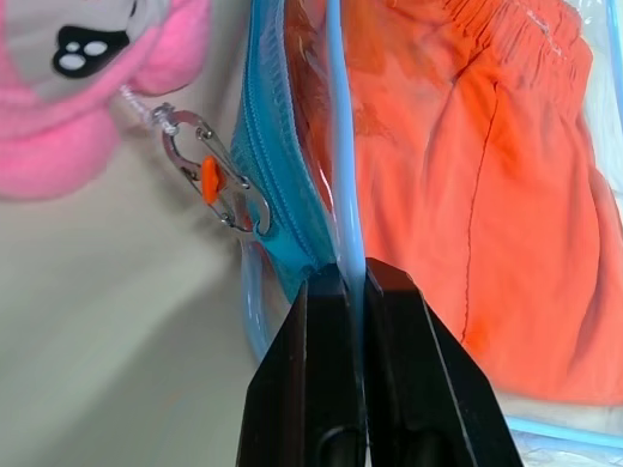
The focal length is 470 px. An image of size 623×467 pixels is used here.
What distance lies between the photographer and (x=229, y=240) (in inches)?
4.61

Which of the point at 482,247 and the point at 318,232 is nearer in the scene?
the point at 318,232

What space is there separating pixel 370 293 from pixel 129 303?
0.059 metres

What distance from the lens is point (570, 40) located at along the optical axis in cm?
20.4

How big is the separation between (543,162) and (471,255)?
0.058 meters

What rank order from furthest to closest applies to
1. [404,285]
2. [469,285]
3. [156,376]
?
[469,285]
[156,376]
[404,285]

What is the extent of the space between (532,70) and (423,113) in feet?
0.238

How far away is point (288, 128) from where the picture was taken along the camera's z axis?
9.8cm

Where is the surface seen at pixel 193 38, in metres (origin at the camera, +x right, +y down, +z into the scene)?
(-0.030, -0.049, 0.120)

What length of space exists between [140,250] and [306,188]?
46mm

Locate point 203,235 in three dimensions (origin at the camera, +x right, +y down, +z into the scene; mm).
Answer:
(-27, 1, 117)

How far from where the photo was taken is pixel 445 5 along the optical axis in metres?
0.171

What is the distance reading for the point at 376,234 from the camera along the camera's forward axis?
11.7cm

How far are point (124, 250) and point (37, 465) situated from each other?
0.046 metres

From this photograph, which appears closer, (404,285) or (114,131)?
(404,285)

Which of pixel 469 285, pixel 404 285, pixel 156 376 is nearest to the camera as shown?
pixel 404 285

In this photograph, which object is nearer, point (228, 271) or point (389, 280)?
point (389, 280)

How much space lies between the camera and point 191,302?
4.44 inches

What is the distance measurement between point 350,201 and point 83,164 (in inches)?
2.52

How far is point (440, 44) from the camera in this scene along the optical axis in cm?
16.1

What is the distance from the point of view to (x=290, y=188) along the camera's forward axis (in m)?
0.095

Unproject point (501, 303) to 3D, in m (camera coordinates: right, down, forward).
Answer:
(0.055, 0.020, 0.134)

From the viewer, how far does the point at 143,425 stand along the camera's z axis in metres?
0.096
